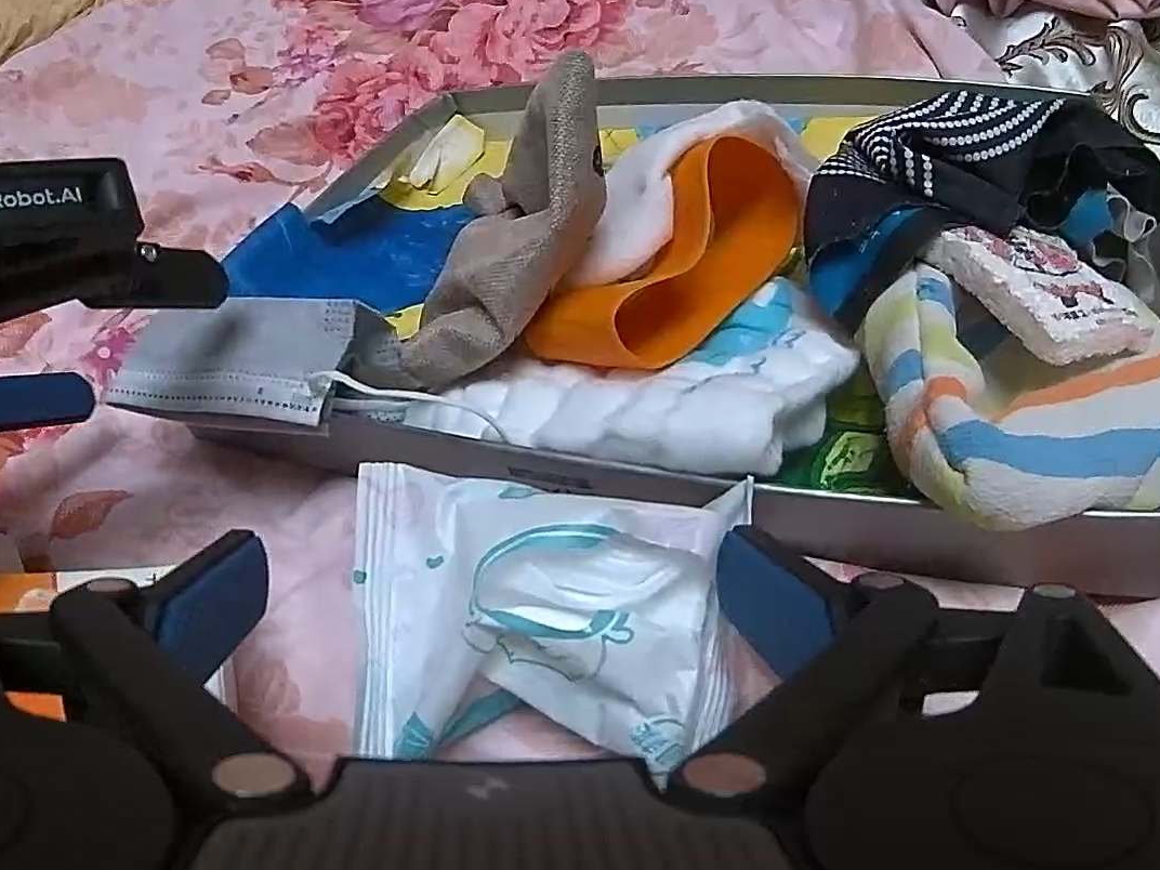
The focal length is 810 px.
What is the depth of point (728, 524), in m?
0.156
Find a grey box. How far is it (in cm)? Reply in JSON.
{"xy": [1108, 551], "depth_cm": 13.2}
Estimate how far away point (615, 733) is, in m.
0.142
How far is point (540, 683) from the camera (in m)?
0.150
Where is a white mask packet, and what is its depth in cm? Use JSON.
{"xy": [495, 595], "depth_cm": 15.4}
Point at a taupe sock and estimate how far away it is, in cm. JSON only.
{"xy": [513, 253], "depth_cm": 21.3}
